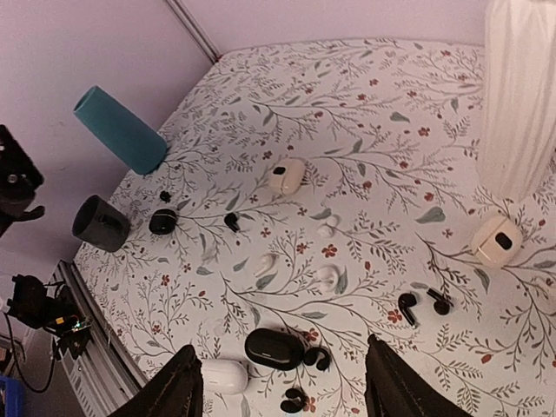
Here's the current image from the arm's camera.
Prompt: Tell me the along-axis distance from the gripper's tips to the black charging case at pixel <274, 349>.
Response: approximately 12.4 cm

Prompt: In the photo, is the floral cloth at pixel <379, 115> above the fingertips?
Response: yep

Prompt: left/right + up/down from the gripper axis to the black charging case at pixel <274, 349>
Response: 0.5 cm left, then 15.8 cm down

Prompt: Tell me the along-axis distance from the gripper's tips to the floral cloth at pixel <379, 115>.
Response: approximately 35.3 cm

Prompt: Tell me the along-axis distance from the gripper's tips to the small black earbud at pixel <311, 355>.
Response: approximately 11.6 cm

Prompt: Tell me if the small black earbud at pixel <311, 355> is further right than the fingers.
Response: yep

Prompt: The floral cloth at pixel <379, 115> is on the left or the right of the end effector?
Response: right

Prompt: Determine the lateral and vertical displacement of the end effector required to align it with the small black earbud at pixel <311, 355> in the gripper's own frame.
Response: 3.1 cm right, then 15.9 cm down

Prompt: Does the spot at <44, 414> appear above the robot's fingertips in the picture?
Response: nope

